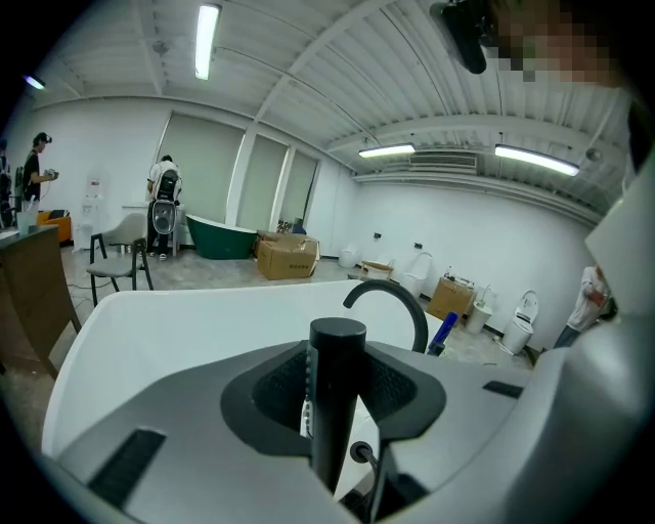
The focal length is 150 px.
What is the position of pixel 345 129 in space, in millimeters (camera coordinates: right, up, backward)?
(310, 2660, -2506)

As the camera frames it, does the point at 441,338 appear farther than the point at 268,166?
No

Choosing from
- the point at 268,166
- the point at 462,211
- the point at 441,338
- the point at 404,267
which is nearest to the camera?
the point at 441,338

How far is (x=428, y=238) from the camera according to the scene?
10.238 feet

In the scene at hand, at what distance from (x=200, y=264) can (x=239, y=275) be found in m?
0.70

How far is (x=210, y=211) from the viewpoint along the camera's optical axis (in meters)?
2.56

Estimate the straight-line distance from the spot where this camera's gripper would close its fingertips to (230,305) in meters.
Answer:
0.68

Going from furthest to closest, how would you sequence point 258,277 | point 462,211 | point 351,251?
point 351,251
point 462,211
point 258,277

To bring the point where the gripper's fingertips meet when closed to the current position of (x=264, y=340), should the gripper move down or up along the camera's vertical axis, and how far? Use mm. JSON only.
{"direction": "down", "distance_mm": 344}

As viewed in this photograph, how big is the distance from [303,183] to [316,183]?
340mm

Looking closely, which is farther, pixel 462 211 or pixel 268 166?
pixel 268 166

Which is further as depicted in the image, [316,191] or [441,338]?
[316,191]

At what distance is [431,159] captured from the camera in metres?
2.31

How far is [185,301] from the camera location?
475 mm

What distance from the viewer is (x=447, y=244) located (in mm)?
2806

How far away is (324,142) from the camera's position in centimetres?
313.6

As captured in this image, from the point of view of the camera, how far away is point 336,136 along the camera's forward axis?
2.85 metres

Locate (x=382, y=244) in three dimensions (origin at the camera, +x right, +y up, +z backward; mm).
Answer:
(1397, 529, -4005)

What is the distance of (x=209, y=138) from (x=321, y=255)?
386.7cm

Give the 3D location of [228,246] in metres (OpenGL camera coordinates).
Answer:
(-1.706, 0.302, -2.362)

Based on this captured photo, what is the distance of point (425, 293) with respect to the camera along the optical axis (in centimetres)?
314.2

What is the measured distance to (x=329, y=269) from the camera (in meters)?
3.54

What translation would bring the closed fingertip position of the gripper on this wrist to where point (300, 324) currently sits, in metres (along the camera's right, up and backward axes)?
(-0.180, -0.307, -0.766)

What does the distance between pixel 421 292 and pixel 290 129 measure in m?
4.53

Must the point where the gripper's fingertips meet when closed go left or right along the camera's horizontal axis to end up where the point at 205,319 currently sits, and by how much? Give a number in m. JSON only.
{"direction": "left", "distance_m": 0.527}

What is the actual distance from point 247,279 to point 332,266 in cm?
219.8

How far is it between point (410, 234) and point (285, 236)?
2823 millimetres
